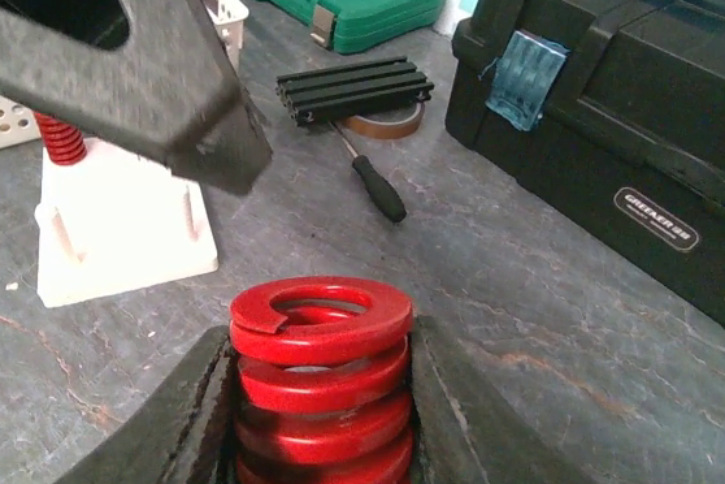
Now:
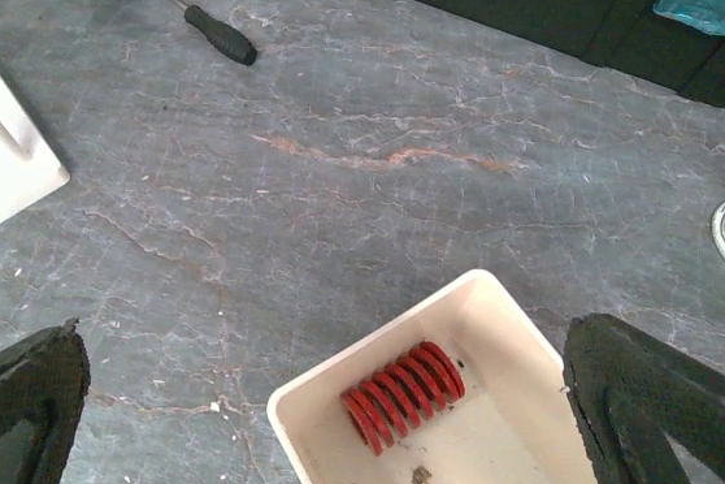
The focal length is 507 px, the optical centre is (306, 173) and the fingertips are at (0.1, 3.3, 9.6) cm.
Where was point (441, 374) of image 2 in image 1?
out of view
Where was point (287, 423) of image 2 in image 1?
out of view
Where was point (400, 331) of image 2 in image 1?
out of view
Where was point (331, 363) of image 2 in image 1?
out of view
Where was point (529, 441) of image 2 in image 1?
out of view
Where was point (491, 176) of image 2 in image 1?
[603, 414]
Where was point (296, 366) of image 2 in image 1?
out of view
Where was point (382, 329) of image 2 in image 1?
out of view
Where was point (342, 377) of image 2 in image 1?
out of view
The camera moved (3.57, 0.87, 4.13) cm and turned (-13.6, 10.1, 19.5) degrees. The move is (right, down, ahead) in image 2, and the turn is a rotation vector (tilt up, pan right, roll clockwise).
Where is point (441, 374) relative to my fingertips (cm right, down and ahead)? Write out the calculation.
In image 1: out of view, so can't triangulate
Depth by eye ≈ 22.9 cm
Right of the camera = (x - centre x) * depth / focal length = (441 - 306) * 22.9 / 507 = 6.1 cm
Down from the camera = (y - centre y) * depth / focal length = (374 - 173) * 22.9 / 507 = 9.1 cm
Offset = (right, down, depth) - fingertips = (6.1, 9.1, 22.9) - (0.1, 3.3, 9.6) = (6.0, 5.8, 13.3) cm
Between the fingers? no
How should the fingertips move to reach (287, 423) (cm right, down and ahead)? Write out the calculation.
In image 1: out of view, so can't triangulate
Depth by eye ≈ 20.8 cm
Right of the camera = (x - centre x) * depth / focal length = (287 - 306) * 20.8 / 507 = -0.8 cm
Down from the camera = (y - centre y) * depth / focal length = (423 - 173) * 20.8 / 507 = 10.3 cm
Offset = (right, down, depth) - fingertips = (-0.8, 10.3, 20.8) - (0.1, 3.3, 9.6) = (-0.9, 7.0, 11.2) cm
Between the fingers? no
